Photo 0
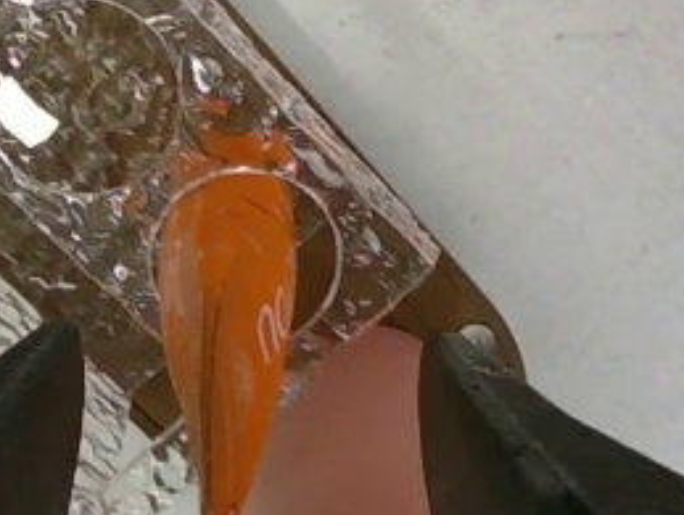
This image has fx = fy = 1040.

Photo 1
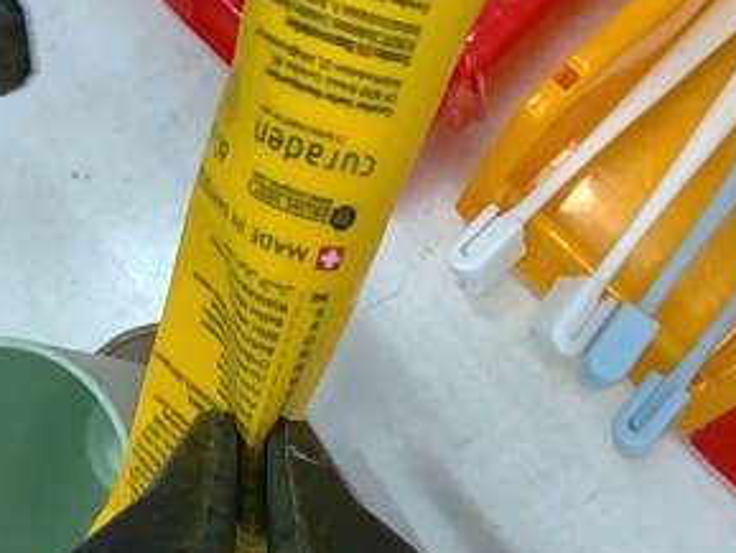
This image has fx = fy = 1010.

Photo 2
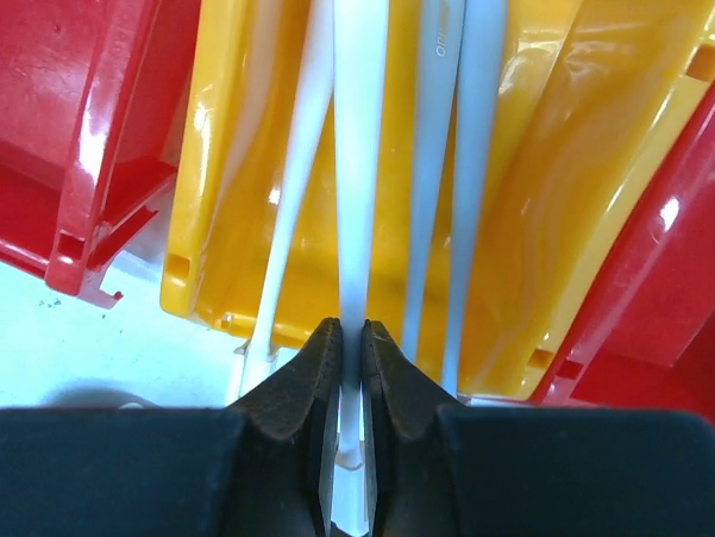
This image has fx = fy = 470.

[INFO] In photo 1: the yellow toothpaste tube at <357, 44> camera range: 115 millimetres.
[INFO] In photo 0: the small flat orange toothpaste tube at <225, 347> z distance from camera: 165 millimetres.
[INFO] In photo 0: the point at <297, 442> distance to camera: 235 millimetres.
